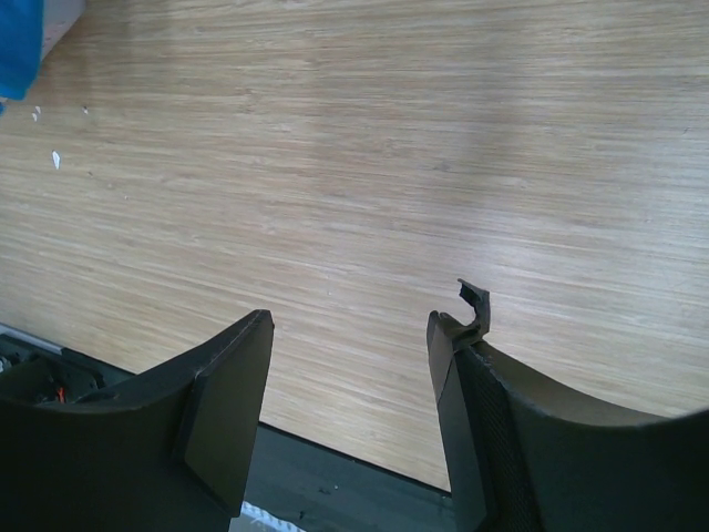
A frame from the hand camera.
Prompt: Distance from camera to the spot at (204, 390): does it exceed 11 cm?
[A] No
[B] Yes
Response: A

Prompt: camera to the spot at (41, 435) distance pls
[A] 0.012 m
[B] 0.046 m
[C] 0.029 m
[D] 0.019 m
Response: B

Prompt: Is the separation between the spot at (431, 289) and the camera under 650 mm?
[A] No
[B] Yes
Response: B

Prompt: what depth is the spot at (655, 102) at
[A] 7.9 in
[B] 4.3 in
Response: A

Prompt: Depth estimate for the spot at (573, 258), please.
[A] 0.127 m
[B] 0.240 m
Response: B

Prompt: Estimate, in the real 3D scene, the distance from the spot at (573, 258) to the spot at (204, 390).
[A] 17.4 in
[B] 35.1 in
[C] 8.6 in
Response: C

